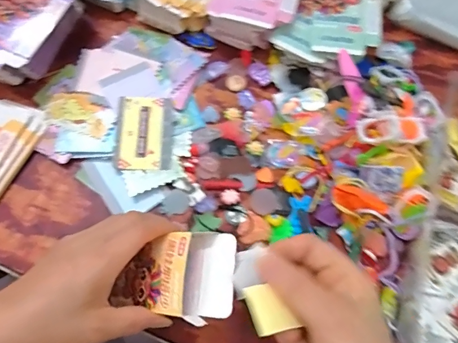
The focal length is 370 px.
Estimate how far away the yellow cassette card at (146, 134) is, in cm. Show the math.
Endpoints: (142, 97), (142, 171)
Physical size: about 8.5 cm
Size in pixels = 171 - 97 = 74 px
Distance from the camera = focal length * physical size / size in pixels = 370 * 8.5 / 74 = 42.5 cm
